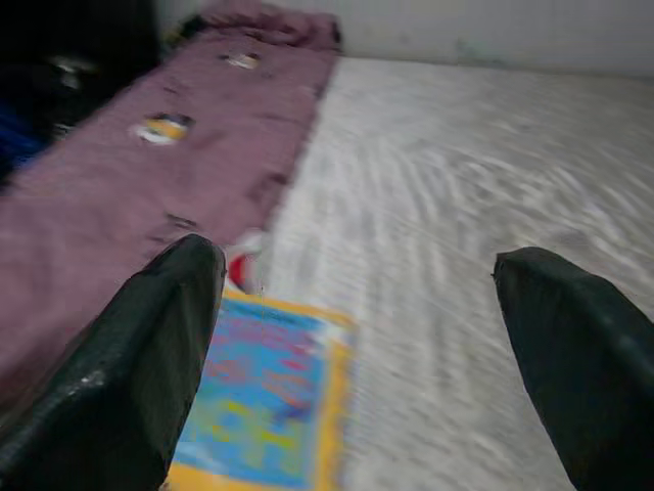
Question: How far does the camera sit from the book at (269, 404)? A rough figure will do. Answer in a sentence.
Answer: The book at (269, 404) lies at roughly 33 centimetres from the camera.

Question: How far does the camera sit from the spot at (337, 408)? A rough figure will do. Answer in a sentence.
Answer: The spot at (337, 408) lies at roughly 33 centimetres from the camera.

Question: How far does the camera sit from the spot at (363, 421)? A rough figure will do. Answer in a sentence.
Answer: The spot at (363, 421) lies at roughly 33 centimetres from the camera.

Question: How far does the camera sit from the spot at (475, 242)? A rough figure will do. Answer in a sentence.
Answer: The spot at (475, 242) lies at roughly 54 centimetres from the camera.

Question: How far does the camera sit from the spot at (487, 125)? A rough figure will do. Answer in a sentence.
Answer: The spot at (487, 125) lies at roughly 90 centimetres from the camera.

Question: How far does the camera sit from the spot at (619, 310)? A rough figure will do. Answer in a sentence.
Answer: The spot at (619, 310) lies at roughly 7 centimetres from the camera.

